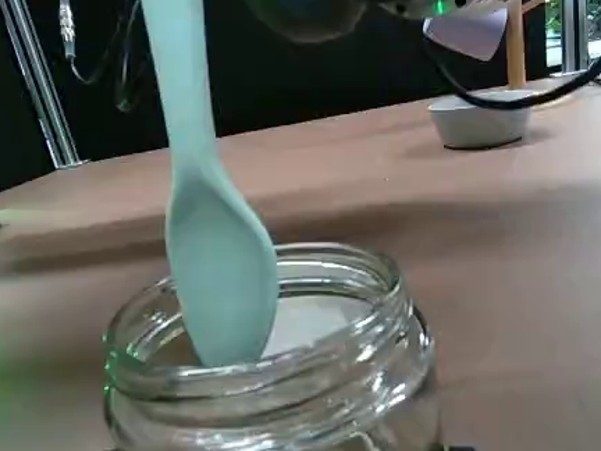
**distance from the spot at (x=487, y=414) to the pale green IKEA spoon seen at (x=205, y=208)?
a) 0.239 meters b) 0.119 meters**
b

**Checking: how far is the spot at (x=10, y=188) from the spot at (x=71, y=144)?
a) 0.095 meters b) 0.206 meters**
b

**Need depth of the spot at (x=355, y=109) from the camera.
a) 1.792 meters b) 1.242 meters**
b

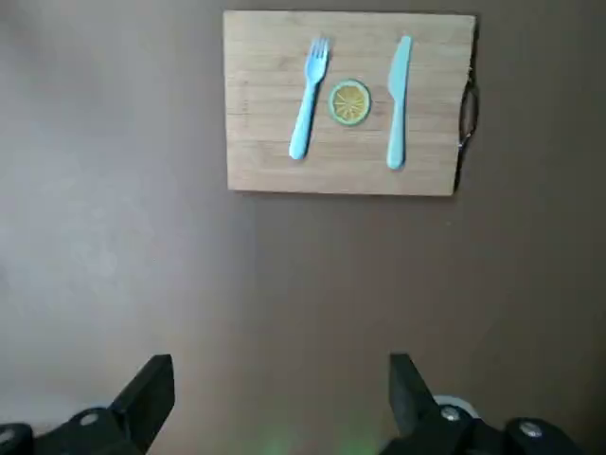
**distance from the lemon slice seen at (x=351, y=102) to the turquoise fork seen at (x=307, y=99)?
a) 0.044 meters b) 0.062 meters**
b

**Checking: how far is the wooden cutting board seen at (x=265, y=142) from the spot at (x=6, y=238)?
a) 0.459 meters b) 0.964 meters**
a

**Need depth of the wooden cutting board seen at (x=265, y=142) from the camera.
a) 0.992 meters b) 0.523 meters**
b

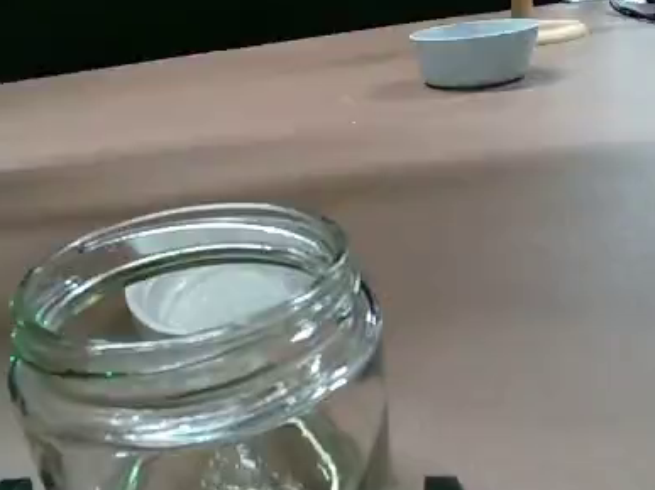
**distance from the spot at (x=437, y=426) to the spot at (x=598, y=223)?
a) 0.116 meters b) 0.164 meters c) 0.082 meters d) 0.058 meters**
b

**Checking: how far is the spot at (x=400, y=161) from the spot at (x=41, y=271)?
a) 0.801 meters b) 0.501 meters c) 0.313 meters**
c

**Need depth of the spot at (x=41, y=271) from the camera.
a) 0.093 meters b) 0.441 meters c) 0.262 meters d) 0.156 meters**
d

